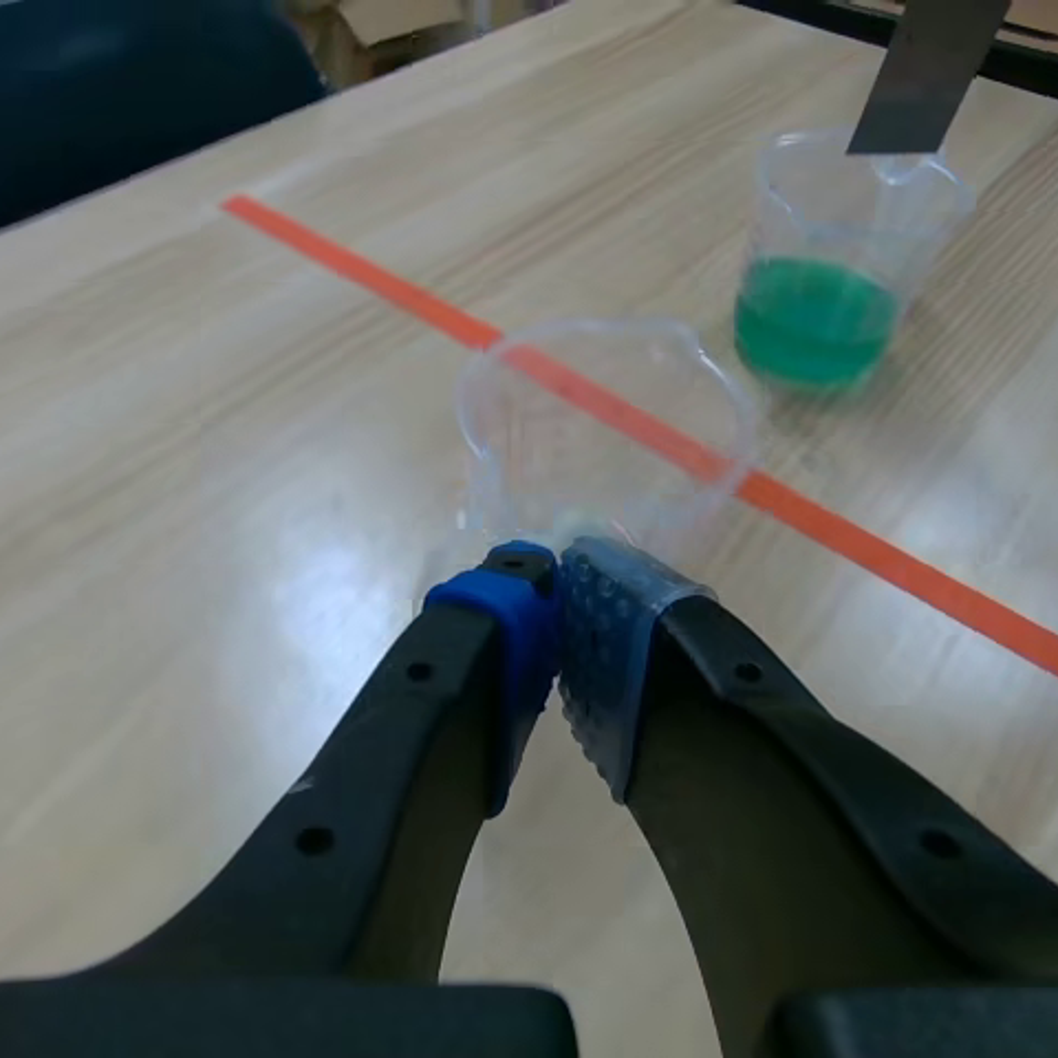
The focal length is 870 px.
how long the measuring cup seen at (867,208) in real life 10.7 cm
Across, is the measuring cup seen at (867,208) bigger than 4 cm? Yes
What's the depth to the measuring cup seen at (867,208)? 41.6 cm
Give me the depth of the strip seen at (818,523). 36.4 cm
